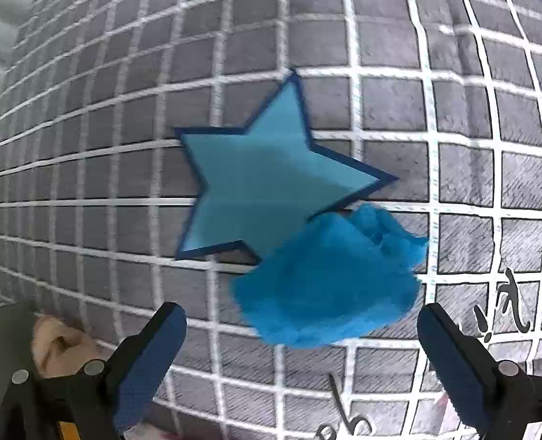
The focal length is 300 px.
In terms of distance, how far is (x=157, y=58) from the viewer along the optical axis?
0.187 metres

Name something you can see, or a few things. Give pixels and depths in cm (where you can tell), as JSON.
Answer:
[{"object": "grey checked blanket", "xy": [250, 36], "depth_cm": 16.6}, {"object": "blue fluffy cloth", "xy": [327, 283]}, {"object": "printed blue star", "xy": [259, 186], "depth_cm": 16.7}]

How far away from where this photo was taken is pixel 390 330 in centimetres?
14.6

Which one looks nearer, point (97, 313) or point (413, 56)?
point (413, 56)

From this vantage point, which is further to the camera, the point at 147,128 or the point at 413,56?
the point at 147,128

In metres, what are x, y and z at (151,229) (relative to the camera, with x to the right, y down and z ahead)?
(-0.080, 0.006, 0.188)

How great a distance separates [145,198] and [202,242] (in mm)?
53

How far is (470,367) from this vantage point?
58mm

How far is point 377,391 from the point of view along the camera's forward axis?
0.147 m

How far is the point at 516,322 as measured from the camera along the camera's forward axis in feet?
0.405

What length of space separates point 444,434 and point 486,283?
10.8cm

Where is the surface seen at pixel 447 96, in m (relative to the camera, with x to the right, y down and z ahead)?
(0.096, -0.070, 0.134)

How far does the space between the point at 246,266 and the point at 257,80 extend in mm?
111

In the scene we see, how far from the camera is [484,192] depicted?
130mm

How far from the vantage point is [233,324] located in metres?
0.172

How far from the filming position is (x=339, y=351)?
15.4 centimetres

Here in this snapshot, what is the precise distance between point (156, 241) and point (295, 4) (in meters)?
0.180

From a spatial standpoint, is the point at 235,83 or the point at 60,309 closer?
the point at 235,83
